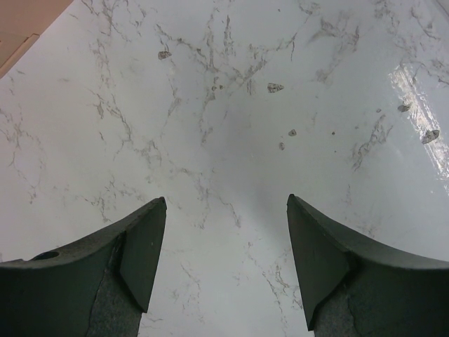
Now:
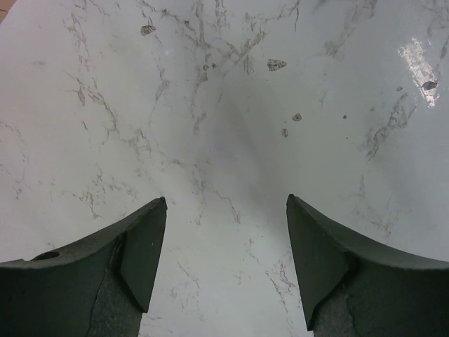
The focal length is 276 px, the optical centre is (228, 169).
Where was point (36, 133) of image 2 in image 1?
[55, 142]
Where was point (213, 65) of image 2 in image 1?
[220, 86]
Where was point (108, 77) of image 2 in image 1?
[126, 94]
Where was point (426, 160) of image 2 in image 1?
[403, 171]
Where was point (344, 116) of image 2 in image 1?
[333, 133]
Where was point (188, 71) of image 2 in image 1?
[198, 91]
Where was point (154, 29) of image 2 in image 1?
[170, 54]
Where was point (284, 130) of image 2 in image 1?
[281, 143]
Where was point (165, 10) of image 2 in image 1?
[180, 39]
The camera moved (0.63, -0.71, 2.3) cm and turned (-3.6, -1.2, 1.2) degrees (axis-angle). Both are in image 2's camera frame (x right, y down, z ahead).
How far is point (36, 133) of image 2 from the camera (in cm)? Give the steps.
Same point in image 1: (55, 142)
Lens distortion: small
With the camera's turn undone = (55, 142) rotated by (3.6, 1.2, -1.2) degrees = (61, 128)
Parallax in x = 61 - 36 = 25 px
Pixels from centre = 61 - 228 = -167 px
Depth = (focal length * move right - pixels from centre * move ahead) / parallax = (276 * 0.63 - (-167) * 2.3) / 25 = (173.88 - (-384.1)) / 25 = 557.98 / 25 = 22.3 cm
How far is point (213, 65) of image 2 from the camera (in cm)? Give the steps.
Same point in image 1: (220, 86)
Lens distortion: small
With the camera's turn undone = (220, 86) rotated by (3.6, 1.2, -1.2) degrees = (224, 67)
Parallax in x = 224 - 213 = 11 px
Pixels from centre = 224 - 228 = -4 px
Depth = (focal length * move right - pixels from centre * move ahead) / parallax = (276 * 0.63 - (-4) * 2.3) / 11 = (173.88 - (-9.2)) / 11 = 183.08 / 11 = 16.6 cm
